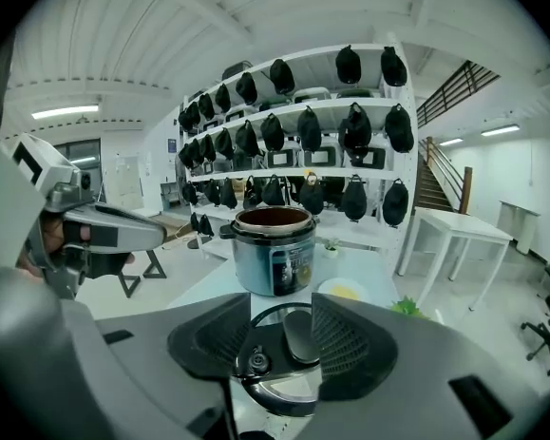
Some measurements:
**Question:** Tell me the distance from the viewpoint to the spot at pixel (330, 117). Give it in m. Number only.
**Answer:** 0.866

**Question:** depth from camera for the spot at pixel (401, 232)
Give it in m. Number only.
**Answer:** 0.691

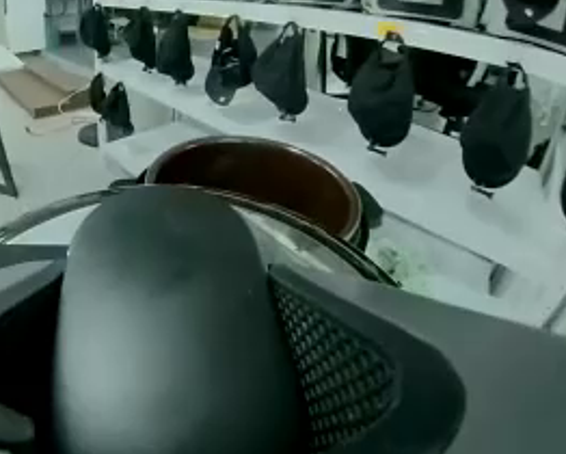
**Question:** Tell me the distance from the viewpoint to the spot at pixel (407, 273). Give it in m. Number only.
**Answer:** 0.518

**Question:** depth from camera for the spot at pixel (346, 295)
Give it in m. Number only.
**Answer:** 0.099

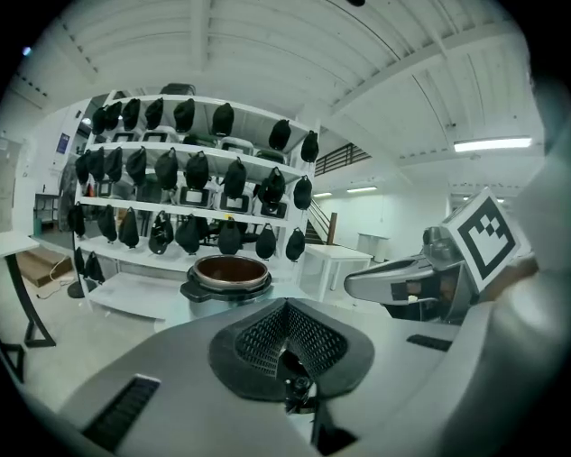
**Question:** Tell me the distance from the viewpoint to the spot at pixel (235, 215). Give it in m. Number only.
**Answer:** 0.901

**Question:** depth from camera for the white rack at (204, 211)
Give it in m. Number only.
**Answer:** 0.821

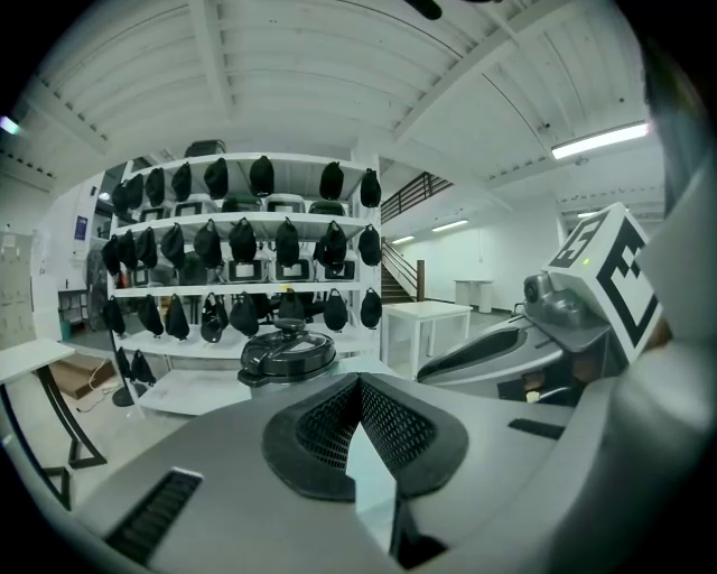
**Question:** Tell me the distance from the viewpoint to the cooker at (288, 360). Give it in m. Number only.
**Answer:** 0.336

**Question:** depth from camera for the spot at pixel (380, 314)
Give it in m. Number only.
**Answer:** 1.075

